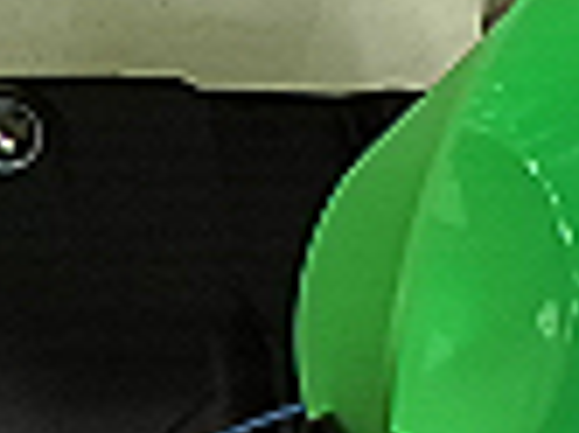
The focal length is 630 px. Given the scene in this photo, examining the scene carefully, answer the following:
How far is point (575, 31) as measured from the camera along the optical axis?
0.165 metres

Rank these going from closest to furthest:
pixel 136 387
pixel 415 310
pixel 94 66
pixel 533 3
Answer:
pixel 533 3 → pixel 415 310 → pixel 136 387 → pixel 94 66

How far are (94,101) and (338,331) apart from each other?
414 mm

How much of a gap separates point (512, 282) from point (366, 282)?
0.079 meters

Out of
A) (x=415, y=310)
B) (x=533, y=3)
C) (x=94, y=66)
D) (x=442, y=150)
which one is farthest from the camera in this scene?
(x=94, y=66)

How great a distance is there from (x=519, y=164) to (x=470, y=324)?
0.050 meters

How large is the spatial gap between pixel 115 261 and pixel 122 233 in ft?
0.074

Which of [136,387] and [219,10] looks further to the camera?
[219,10]

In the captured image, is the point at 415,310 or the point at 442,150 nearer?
the point at 442,150

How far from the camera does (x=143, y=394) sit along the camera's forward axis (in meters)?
0.454

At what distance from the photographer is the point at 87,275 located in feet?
1.514

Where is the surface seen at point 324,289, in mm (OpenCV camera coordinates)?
(8, 17, 155)

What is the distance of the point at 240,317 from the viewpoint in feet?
1.611

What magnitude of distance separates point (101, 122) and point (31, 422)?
0.229 metres

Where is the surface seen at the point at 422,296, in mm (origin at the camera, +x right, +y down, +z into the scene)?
(37, 22, 184)

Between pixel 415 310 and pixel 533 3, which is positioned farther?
pixel 415 310

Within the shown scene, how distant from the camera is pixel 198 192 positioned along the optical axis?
0.516 m

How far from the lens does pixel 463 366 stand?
191 mm

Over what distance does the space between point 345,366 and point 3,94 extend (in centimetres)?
42.0

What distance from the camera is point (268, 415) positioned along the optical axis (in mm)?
469

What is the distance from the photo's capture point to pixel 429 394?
7.39 inches

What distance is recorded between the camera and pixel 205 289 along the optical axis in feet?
1.614

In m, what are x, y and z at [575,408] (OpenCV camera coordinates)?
(0.084, 0.057, 0.201)
